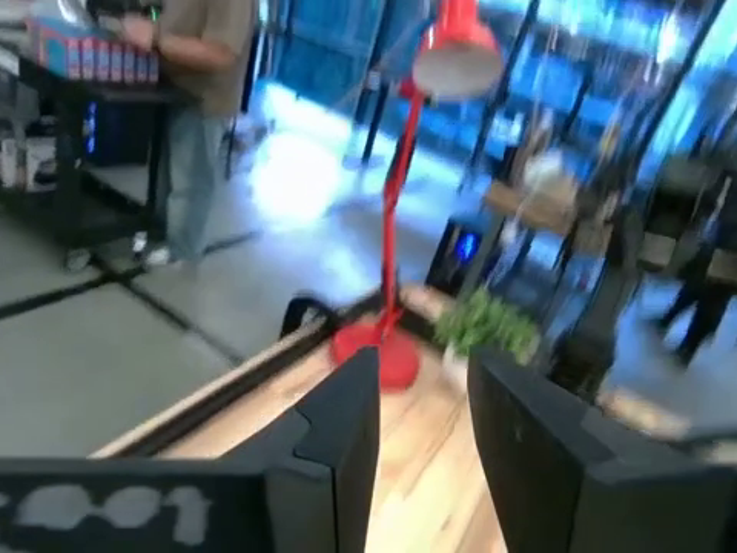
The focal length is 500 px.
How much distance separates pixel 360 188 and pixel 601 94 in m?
2.25

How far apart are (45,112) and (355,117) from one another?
10.401 ft

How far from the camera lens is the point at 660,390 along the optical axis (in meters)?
2.79

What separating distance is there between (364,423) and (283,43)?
5654mm

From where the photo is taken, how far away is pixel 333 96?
5119mm

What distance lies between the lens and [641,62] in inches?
160.77

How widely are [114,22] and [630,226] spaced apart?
2026mm

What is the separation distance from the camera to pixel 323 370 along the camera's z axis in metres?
0.77

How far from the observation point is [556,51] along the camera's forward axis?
425.3cm

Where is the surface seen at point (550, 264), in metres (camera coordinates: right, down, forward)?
(1.236, -0.078, 3.340)

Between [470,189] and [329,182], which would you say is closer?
[329,182]

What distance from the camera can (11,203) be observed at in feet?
7.54

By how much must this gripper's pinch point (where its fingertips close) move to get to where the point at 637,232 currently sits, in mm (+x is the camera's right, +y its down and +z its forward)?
(272, -67, 407)

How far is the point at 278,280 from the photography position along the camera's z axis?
2.69 metres

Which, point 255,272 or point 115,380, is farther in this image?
point 255,272

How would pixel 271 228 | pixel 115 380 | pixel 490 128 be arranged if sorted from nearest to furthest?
pixel 115 380
pixel 271 228
pixel 490 128

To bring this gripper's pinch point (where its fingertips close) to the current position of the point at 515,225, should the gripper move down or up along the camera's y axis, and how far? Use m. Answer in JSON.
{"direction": "up", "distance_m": 0.234}

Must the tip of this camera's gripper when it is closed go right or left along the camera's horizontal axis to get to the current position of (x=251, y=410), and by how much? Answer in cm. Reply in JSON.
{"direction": "left", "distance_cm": 16.6}

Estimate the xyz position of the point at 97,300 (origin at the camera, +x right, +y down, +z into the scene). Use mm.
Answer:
(-1138, 100, 2115)

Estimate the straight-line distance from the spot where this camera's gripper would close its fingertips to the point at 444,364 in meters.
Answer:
0.75

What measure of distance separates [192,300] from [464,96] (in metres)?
1.89

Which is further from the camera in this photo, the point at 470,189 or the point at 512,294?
the point at 470,189

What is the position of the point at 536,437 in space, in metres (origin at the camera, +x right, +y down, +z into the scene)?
(0.024, 0.023, 0.070)

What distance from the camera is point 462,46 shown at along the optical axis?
0.64 metres

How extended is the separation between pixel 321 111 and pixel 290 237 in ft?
8.18

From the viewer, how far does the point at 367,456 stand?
78mm

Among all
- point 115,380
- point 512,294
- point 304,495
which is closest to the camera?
point 304,495
